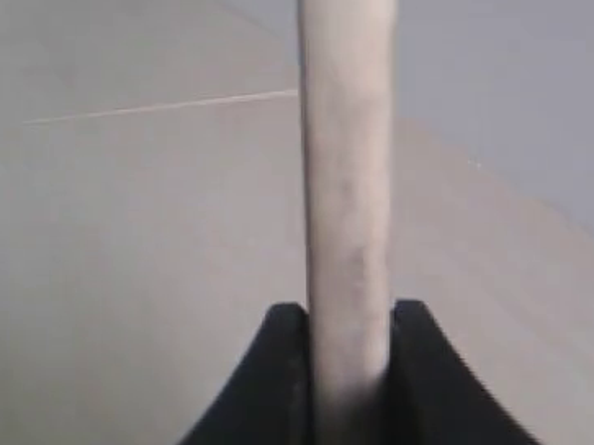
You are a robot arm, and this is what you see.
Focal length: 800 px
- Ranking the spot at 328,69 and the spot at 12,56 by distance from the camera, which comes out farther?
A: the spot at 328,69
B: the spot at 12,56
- B
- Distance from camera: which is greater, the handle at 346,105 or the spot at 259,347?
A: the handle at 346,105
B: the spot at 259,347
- B
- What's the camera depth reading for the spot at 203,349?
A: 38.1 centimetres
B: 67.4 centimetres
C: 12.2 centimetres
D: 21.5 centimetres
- A
